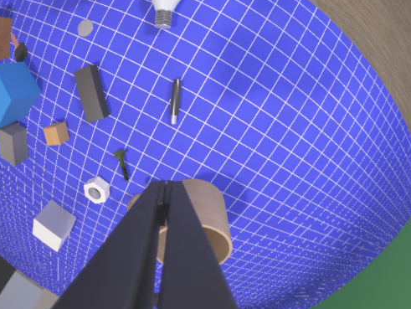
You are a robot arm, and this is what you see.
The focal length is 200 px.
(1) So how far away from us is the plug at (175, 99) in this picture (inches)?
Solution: 7.7 in
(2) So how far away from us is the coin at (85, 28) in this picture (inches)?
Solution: 6.3 in
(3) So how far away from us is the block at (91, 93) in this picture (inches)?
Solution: 7.0 in
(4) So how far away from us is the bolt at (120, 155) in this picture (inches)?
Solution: 8.4 in
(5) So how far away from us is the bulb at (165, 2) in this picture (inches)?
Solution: 5.4 in
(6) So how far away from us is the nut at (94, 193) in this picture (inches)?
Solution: 9.6 in
